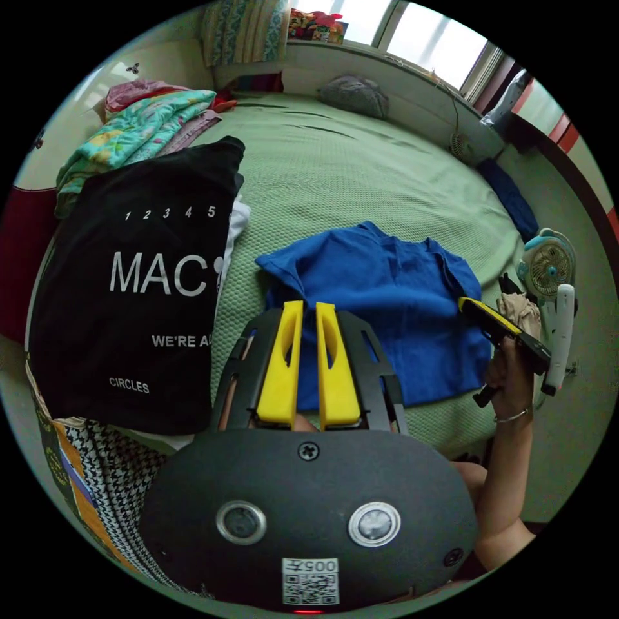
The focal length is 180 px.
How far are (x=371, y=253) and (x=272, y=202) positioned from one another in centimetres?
21.1

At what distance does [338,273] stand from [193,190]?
22.9 cm

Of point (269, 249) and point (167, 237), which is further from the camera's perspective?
point (269, 249)

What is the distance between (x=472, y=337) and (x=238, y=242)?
49.5cm

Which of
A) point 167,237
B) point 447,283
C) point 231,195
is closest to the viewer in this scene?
point 167,237

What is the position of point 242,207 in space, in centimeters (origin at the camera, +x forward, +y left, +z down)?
(24.8, 11.2, -17.2)

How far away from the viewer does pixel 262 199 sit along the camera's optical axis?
0.307 meters

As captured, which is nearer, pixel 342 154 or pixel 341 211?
pixel 341 211

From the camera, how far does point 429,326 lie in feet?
0.946

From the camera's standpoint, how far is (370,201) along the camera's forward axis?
35.6 cm

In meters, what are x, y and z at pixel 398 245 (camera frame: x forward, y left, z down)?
(0.311, -0.165, -0.132)

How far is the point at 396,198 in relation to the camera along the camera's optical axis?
0.380 meters

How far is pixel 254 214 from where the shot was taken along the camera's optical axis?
29.1 cm

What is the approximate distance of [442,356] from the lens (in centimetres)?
28.6

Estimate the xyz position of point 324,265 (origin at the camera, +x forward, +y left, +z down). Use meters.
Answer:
(0.278, -0.020, -0.077)

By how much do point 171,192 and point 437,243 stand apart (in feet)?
1.685

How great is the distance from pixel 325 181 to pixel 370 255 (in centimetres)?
22.3

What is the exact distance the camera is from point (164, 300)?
155 millimetres

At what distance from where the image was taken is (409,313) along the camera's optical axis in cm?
27.6

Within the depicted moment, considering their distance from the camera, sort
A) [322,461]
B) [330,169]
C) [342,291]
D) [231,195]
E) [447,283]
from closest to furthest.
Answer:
1. [322,461]
2. [231,195]
3. [342,291]
4. [447,283]
5. [330,169]

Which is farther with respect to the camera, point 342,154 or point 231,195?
point 342,154

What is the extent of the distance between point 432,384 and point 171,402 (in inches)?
15.85

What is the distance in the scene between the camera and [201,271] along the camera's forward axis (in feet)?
0.561
